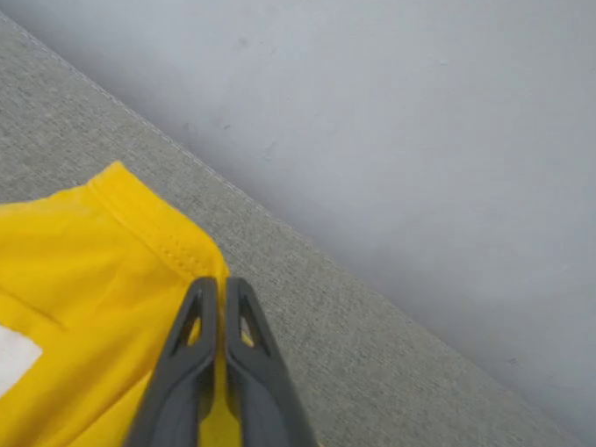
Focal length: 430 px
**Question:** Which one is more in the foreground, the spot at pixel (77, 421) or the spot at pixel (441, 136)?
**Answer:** the spot at pixel (77, 421)

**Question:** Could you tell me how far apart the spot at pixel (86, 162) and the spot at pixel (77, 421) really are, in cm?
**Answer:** 10.4cm

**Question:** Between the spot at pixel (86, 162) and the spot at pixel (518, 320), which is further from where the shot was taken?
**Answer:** the spot at pixel (518, 320)

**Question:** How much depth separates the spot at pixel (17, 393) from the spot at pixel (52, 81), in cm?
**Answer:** 7.5cm

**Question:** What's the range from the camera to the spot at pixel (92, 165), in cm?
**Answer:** 17.1cm

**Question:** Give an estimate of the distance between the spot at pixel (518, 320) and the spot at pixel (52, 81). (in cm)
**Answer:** 29.0cm

